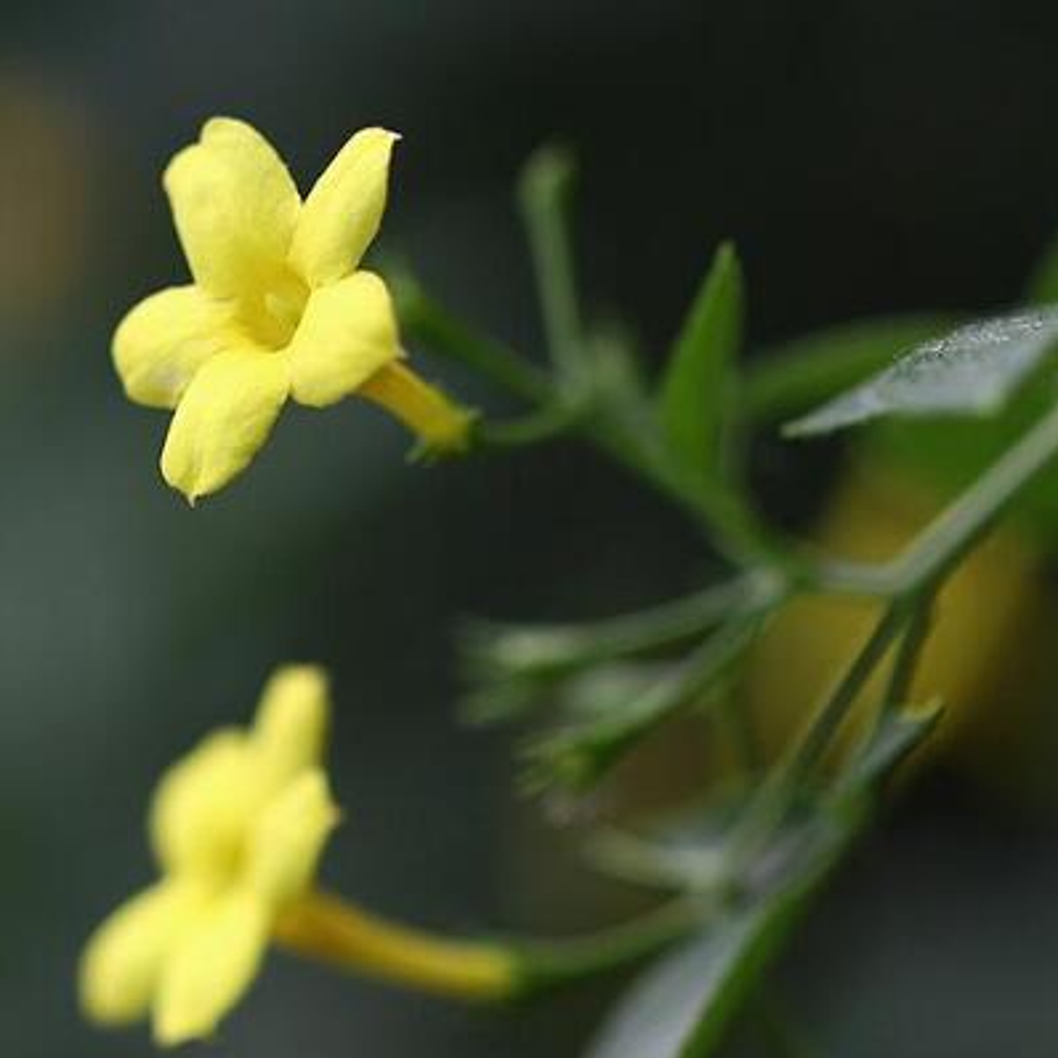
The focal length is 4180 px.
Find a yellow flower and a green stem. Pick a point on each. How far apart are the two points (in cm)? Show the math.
Yellow flower: pixel (269, 307), depth ~ 19.7 cm
Green stem: pixel (804, 753), depth ~ 20.6 cm
Gap across the image ~ 3.3 cm
Depth gap = 20.6 - 19.7 = 0.9 cm
Straight-line distance = sqrt(gap across the image**2 + depth gap**2) = sqrt(3.3**2 + 0.9**2) = 3.4 cm
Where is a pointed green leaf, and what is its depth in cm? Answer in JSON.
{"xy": [1000, 346], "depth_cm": 16.5}
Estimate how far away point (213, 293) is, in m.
0.197
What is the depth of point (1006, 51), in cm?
30.8
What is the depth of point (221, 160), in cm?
19.1
